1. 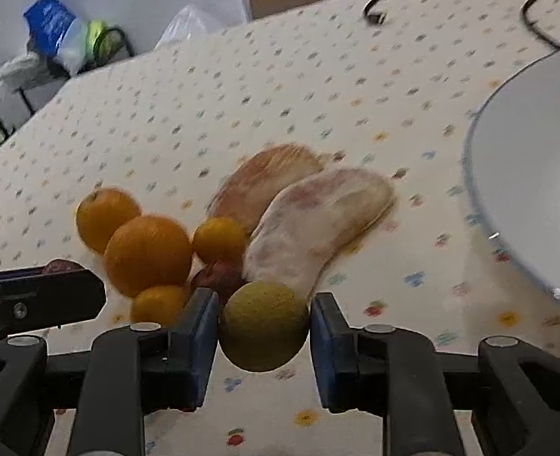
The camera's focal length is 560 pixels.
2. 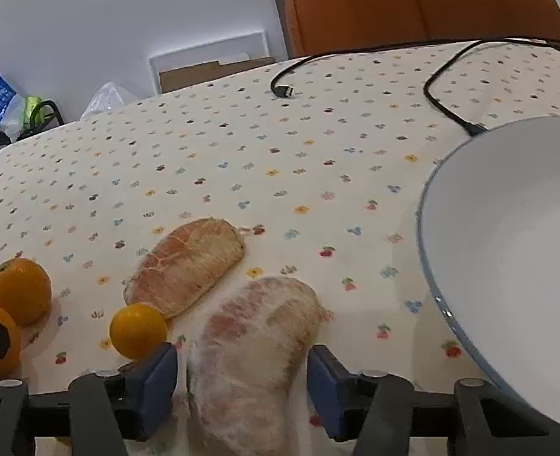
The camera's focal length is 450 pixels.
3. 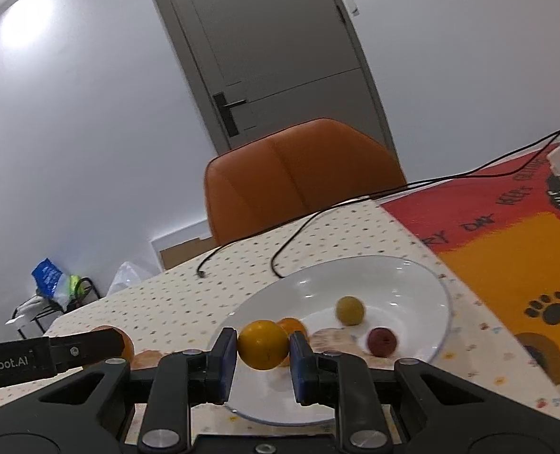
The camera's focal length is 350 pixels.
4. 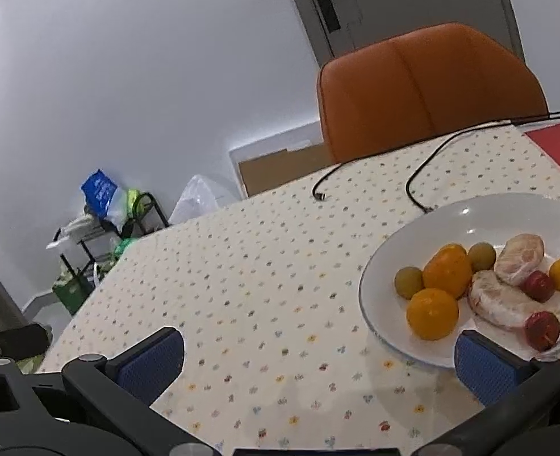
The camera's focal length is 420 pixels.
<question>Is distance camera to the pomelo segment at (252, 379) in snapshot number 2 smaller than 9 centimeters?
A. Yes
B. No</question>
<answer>B. No</answer>
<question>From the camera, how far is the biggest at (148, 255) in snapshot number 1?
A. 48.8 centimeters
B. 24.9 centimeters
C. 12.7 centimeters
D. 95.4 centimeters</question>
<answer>B. 24.9 centimeters</answer>
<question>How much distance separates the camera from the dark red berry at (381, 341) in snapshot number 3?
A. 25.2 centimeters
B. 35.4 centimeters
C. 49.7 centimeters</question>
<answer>A. 25.2 centimeters</answer>
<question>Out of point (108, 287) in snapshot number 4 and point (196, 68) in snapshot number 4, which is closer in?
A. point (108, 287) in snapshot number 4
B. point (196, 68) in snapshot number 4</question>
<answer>A. point (108, 287) in snapshot number 4</answer>
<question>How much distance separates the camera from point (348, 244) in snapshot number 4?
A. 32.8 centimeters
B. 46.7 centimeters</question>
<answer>B. 46.7 centimeters</answer>
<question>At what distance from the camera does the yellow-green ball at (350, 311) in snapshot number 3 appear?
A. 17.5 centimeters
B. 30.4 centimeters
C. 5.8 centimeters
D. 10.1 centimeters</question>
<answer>B. 30.4 centimeters</answer>
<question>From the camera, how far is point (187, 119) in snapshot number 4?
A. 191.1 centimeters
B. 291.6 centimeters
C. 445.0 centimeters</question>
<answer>A. 191.1 centimeters</answer>
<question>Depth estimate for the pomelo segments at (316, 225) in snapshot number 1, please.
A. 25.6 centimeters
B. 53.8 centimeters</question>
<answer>A. 25.6 centimeters</answer>
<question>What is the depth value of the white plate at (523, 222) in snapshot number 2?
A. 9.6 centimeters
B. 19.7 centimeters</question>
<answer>B. 19.7 centimeters</answer>
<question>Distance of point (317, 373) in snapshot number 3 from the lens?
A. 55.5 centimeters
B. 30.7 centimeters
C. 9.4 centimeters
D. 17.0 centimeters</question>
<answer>C. 9.4 centimeters</answer>
